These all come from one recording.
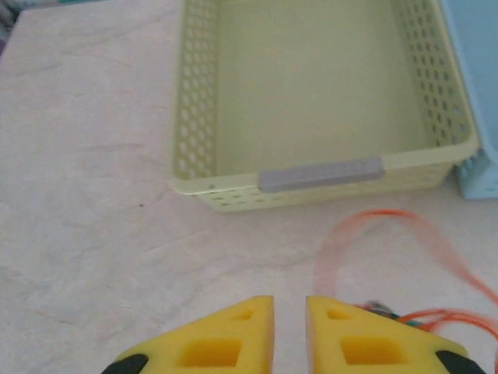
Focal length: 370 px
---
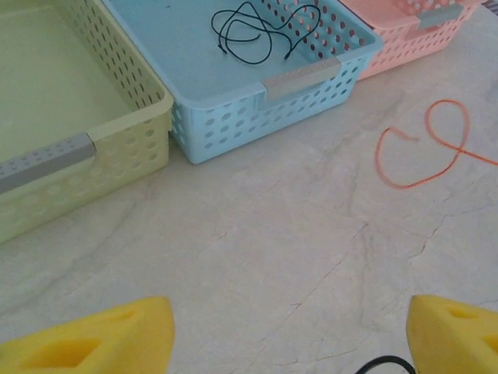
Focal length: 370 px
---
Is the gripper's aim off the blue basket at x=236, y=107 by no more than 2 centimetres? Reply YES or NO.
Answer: NO.
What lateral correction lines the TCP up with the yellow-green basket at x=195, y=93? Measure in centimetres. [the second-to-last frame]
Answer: 7.9 centimetres to the left.
